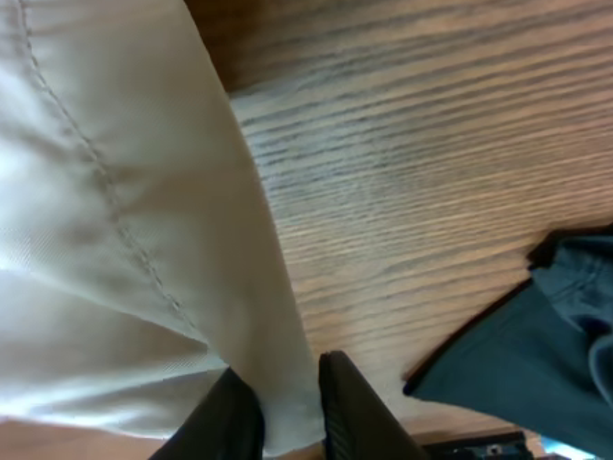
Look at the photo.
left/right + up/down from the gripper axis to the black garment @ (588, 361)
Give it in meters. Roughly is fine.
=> You'd move 0.15 m to the right and 0.09 m down.
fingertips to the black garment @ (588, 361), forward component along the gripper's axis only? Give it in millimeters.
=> Roughly 101 mm.
